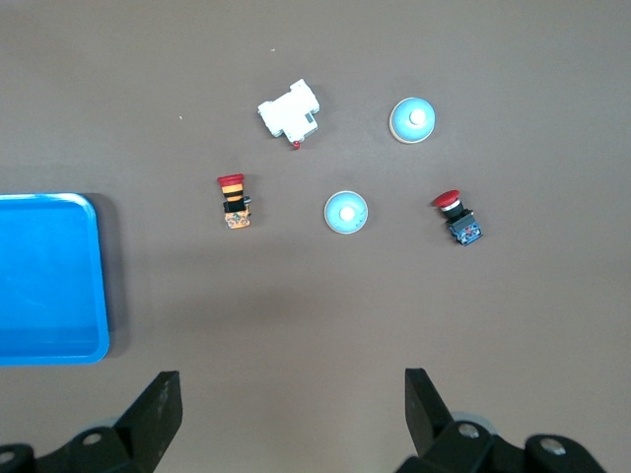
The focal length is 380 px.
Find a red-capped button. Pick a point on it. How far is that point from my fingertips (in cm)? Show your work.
Where the fingertips would meet: pixel (292, 376), depth ≈ 16.4 cm
Red-capped button: pixel (446, 199), depth ≈ 54.1 cm
Ahead = object depth − fingertip depth = 54.1 − 16.4 = 37.7 cm
Right of the fingertips ≈ 19.3 cm
Down from the fingertips ≈ -11.5 cm
Distance = √(ahead² + right² + down²) = √(37.7² + 19.3² + (-11.5)²) = 43.9 cm
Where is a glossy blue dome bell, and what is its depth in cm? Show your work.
Location: (412, 117)
Edge pixels: (389, 120), (434, 120)
Apparent size = 434 − 389 = 45 px
True size ≈ 6.1 cm
Distance from the camera = focal length × true size / apparent size = 380 × 6.1 / 45 = 51.5 cm
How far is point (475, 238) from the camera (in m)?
0.550
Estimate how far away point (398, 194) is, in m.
0.571
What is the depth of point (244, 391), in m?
0.617
